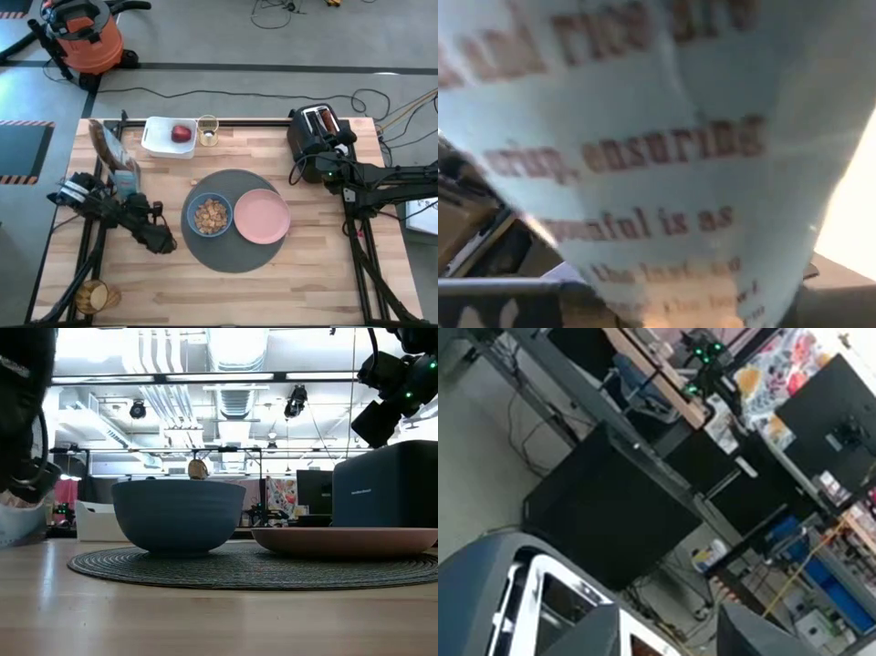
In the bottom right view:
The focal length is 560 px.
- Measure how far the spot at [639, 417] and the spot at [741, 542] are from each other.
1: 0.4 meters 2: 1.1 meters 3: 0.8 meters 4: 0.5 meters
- 2
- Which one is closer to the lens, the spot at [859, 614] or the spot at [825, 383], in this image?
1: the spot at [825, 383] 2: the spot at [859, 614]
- 1
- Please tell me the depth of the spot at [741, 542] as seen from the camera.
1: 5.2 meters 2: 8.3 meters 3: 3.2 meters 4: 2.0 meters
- 3
